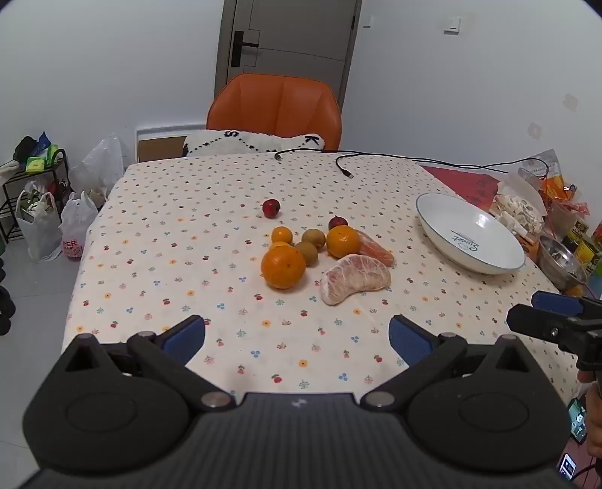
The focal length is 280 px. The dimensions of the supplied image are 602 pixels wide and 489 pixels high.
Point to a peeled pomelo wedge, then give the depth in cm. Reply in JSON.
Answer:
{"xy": [353, 277], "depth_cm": 28.7}

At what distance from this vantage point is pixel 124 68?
1125 mm

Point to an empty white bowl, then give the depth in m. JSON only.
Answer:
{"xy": [470, 237], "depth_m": 0.418}

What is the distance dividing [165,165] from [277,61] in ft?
4.59

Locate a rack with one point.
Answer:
(9, 207)

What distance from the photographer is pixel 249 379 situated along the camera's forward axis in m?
0.20

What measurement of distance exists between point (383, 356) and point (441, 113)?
4.128 ft

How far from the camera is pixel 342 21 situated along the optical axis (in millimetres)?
1373

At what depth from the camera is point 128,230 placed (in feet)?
1.02

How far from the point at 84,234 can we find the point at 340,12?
2.03m

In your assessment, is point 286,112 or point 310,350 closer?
point 310,350

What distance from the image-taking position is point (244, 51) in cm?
133.8

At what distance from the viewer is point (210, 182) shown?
0.44m

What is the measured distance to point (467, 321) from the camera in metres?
0.27

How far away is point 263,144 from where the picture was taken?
0.88 metres

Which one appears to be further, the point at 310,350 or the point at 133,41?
the point at 133,41

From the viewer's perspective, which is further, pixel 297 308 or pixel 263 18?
pixel 263 18

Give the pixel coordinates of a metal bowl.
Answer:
(562, 261)

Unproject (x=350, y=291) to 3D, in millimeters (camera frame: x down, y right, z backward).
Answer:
(40, 52, -281)

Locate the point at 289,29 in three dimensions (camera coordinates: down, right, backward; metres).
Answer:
(-1.366, -0.060, -1.326)

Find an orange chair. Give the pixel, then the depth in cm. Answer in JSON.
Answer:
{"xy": [275, 109], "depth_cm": 94.0}

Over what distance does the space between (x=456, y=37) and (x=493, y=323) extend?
4.220ft
